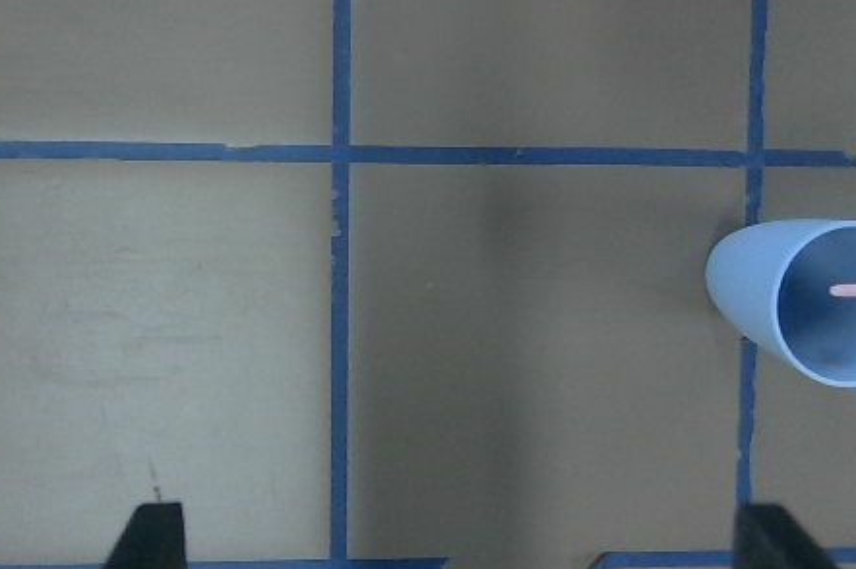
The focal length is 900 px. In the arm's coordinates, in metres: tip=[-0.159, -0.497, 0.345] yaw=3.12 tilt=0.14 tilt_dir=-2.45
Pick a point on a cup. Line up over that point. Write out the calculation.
Cup: pixel (771, 271)
Spot straight below the gripper: (343, 293)
Gap right in the picture ≈ 0.203 m
Gap up in the picture ≈ 0.014 m
Picture right, in the arm's axes = (cos(yaw), sin(yaw)) = (cos(3.12), sin(3.12)) = (-1.000, 0.022)
Picture up, in the arm's axes = (-sin(yaw), cos(yaw)) = (-0.022, -1.000)
Move = gap right · picture right + gap up · picture up = 0.203 · (-1.000, 0.022) + 0.014 · (-0.022, -1.000) = (-0.203, -0.010) m
Goal = tip + move = (-0.159, -0.497) + (-0.203, -0.010) = (-0.362, -0.507) m
Length of the move = √((-0.203)² + (-0.010)²) = 0.203 m
Lined up to begin with (within 0.02 m)? 0.203 ≥ 0.02, so no
